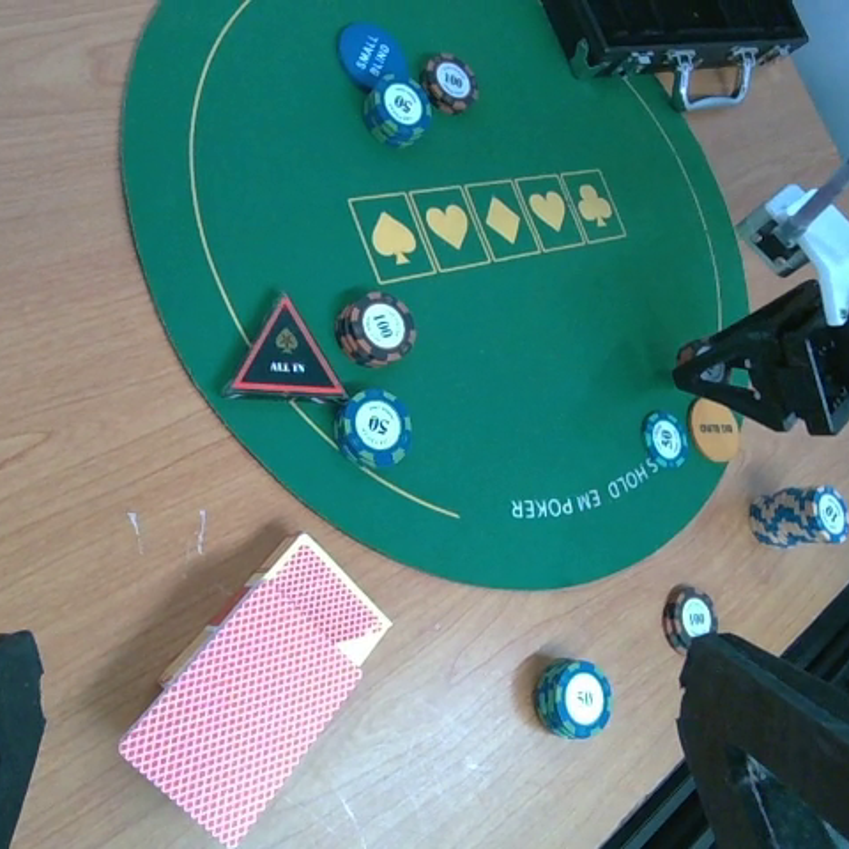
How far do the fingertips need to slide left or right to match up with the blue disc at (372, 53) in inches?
0.3 inches to the right
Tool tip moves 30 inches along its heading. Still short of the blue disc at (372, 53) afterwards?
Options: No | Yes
No
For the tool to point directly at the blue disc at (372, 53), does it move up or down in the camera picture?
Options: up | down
up
